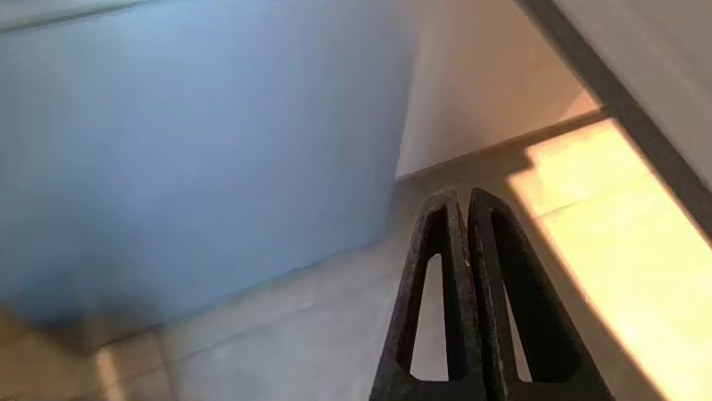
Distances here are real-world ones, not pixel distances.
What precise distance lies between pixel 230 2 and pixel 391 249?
689 mm

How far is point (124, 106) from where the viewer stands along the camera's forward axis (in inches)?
24.83

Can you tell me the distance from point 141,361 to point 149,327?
0.062 m

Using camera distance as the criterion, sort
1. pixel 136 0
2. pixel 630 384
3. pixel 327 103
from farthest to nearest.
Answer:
1. pixel 630 384
2. pixel 327 103
3. pixel 136 0

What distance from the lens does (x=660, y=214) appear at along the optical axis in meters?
1.234

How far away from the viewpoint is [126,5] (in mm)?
541

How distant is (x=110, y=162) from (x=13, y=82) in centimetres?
14.6

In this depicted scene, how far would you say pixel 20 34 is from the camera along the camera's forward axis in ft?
1.719

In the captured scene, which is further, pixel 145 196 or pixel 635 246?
pixel 635 246

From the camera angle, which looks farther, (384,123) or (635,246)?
(635,246)

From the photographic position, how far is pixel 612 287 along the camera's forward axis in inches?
45.09

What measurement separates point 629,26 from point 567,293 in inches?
36.03

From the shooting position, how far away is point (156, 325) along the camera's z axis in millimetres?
1074

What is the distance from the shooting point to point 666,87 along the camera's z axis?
307mm

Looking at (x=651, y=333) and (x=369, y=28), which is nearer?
(x=369, y=28)

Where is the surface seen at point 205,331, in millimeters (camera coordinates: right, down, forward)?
(-274, 244, 1088)

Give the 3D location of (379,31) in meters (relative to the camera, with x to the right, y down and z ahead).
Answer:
(0.031, -0.201, 0.691)

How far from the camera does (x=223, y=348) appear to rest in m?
1.071

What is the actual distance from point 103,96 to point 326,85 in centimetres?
25.1

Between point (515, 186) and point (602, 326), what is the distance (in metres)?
0.356

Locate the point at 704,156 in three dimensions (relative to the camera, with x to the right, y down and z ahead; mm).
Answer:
(193, -25, 298)

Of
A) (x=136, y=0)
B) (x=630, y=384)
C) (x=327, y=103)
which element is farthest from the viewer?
(x=630, y=384)

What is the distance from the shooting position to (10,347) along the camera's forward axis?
1076mm
